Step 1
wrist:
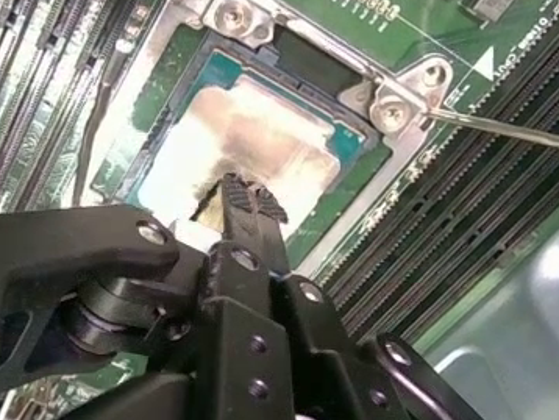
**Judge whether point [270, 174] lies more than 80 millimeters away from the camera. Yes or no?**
Yes

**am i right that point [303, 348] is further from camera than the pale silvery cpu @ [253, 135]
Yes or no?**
No

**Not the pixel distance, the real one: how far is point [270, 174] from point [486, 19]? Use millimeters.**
Close to 62 millimeters.

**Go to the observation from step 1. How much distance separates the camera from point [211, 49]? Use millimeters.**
Roughly 151 millimeters.

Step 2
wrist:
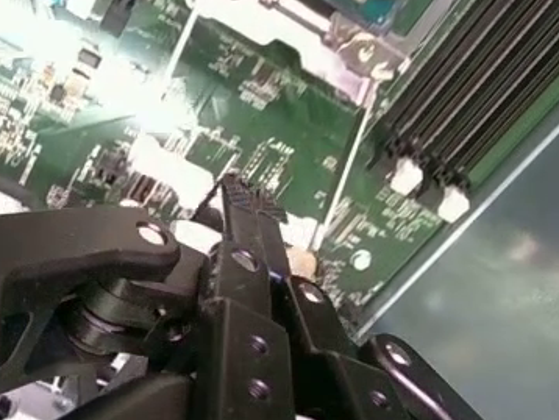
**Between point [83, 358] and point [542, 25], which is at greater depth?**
The farther one is point [542, 25].

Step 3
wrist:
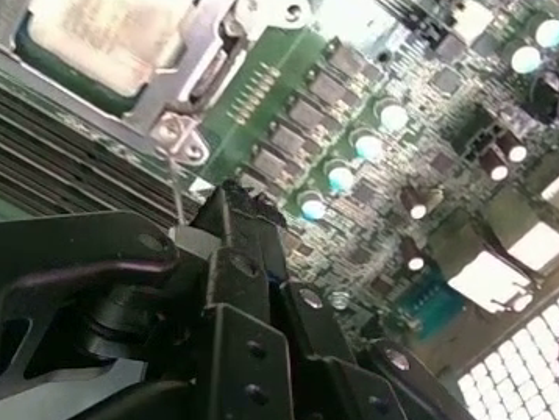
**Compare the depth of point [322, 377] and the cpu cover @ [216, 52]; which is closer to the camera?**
Closer: point [322, 377]

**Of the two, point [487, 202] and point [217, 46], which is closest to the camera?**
That's point [217, 46].

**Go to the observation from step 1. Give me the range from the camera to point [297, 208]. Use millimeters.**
Maybe 170 millimeters.

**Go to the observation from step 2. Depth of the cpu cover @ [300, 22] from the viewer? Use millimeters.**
Close to 191 millimeters.

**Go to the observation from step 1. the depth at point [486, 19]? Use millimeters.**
Approximately 156 millimeters.

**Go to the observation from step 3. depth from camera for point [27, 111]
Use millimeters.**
Estimated at 202 millimeters.

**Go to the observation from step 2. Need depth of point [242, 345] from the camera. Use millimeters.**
It's roughly 89 millimeters from the lens.

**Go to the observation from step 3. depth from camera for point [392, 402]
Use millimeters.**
Roughly 97 millimeters from the viewpoint.

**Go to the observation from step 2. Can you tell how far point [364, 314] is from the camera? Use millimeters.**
256 millimeters.

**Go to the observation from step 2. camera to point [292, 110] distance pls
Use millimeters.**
It's 211 millimeters away.

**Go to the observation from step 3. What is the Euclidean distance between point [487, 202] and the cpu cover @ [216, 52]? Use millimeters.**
roughly 110 millimeters

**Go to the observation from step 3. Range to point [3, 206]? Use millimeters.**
Approximately 219 millimeters.

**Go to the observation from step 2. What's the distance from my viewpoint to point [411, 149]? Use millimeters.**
212 millimeters.

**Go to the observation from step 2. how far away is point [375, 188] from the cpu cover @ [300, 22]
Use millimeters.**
approx 68 millimeters

